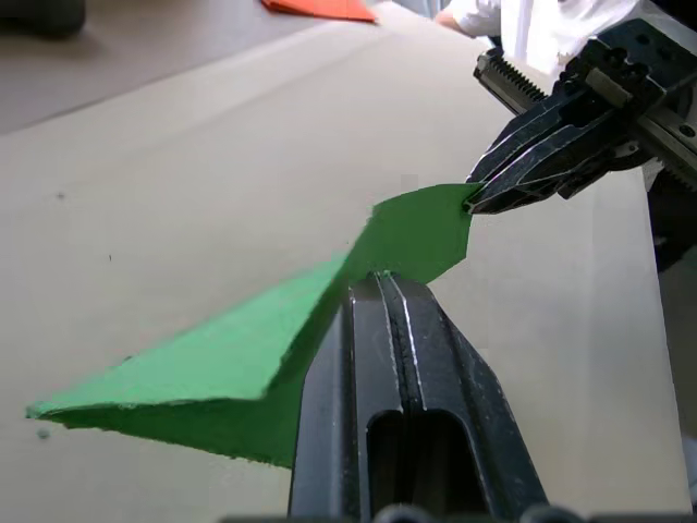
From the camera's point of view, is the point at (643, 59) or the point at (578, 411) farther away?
the point at (578, 411)
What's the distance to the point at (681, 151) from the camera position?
15.5 cm
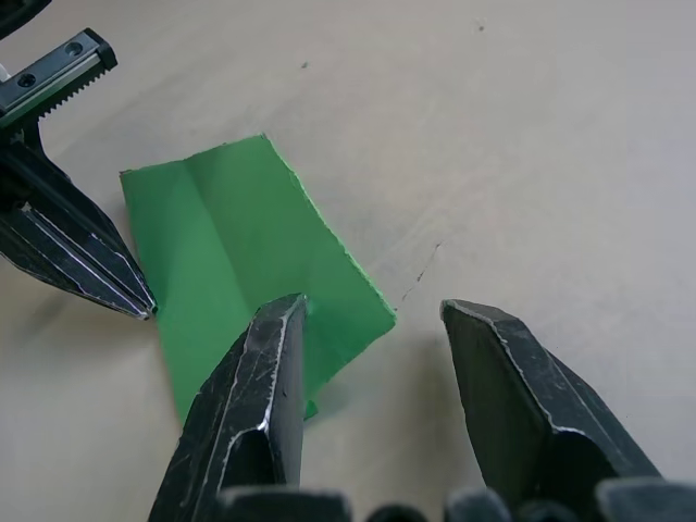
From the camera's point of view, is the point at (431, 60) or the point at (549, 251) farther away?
the point at (431, 60)
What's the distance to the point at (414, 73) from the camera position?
16.5 cm
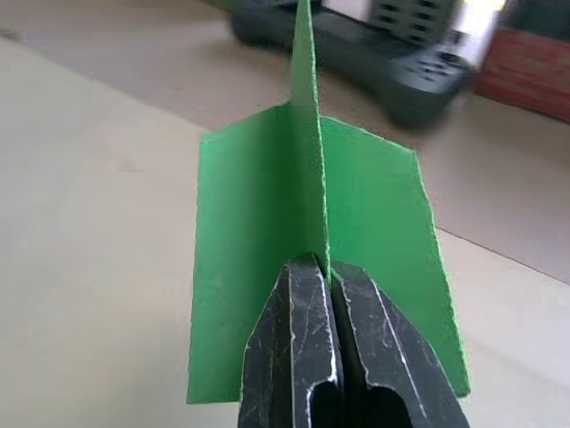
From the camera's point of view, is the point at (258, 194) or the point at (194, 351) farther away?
the point at (258, 194)
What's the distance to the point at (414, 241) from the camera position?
11.8 cm
